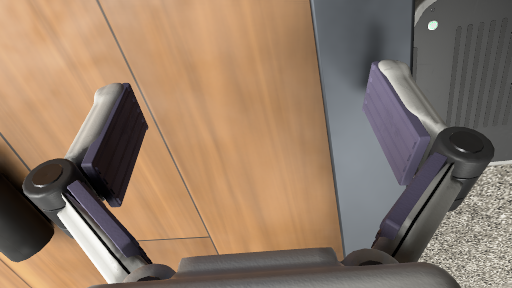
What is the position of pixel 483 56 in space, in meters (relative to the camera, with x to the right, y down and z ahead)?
(0.520, -0.200, 0.721)

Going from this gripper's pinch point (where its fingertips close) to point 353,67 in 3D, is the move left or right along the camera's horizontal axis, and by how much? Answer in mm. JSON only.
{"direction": "right", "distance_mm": 45}

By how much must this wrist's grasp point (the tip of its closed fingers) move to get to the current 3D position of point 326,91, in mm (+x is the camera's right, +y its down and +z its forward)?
(35, -4, 12)

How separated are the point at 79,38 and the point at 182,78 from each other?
6.5 centimetres

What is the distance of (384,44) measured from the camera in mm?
132

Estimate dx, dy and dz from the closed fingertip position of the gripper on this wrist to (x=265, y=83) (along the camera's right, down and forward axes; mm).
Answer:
(7, -16, 57)

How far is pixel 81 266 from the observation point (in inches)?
13.51

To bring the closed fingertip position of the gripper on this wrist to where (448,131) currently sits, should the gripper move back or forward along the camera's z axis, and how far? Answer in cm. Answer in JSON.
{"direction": "back", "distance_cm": 4.1}

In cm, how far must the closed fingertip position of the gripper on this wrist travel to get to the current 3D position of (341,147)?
5.9

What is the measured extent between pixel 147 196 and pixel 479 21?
773mm

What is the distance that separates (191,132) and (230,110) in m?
0.035

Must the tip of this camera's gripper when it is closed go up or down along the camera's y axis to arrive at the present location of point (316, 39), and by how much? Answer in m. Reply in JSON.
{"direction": "up", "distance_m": 0.024}

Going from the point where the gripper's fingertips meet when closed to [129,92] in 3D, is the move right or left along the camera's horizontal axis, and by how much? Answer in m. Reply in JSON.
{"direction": "left", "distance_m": 0.049}

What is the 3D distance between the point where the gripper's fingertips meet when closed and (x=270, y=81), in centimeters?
6.0

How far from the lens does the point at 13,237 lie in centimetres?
26.4

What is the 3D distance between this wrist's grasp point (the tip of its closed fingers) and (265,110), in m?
0.069

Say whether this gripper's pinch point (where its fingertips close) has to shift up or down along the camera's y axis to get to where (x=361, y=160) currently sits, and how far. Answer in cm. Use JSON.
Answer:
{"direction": "down", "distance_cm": 3.0}

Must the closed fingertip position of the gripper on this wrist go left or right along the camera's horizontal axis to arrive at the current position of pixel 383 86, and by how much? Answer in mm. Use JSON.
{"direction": "right", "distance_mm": 48}

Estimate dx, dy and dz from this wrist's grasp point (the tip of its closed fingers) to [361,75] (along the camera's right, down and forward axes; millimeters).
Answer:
(49, -10, 6)

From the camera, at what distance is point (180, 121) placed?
0.709ft
